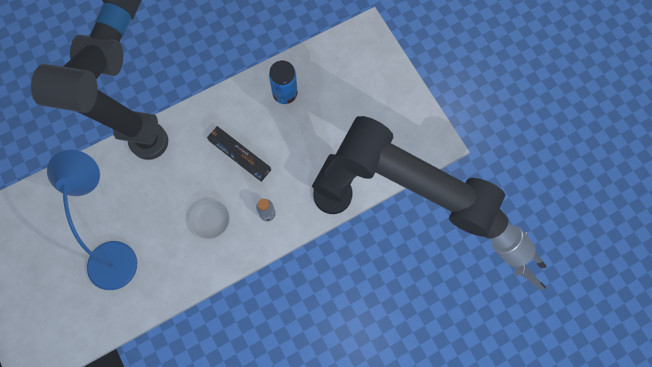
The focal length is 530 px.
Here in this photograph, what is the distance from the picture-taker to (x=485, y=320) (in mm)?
2307

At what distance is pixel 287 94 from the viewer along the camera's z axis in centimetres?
155.4

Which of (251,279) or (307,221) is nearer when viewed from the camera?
(307,221)

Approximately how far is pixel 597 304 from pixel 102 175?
2067 mm

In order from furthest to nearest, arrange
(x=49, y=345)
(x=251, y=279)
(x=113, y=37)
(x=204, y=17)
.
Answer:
(x=204, y=17)
(x=251, y=279)
(x=49, y=345)
(x=113, y=37)

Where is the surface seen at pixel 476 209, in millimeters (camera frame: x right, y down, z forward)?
(303, 52, 1073)

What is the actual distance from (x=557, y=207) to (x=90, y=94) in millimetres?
2065

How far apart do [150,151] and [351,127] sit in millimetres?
748

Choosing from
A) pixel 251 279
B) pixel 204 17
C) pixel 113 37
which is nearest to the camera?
pixel 113 37

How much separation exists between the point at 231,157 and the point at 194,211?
0.617 ft

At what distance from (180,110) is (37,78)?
594mm

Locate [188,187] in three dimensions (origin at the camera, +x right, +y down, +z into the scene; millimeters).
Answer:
(-401, 12, 1556)

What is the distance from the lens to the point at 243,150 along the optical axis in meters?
1.55

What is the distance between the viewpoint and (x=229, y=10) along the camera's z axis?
2665 millimetres

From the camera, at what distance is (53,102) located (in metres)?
1.05

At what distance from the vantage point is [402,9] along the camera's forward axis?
8.806 feet

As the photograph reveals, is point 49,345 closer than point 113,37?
No

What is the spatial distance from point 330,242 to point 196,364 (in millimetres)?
765

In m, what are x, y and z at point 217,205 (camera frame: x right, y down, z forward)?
(-0.310, 0.064, 1.532)

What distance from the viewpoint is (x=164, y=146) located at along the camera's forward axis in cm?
155.7

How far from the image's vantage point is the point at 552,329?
2303mm

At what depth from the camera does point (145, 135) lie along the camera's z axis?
1.43 metres
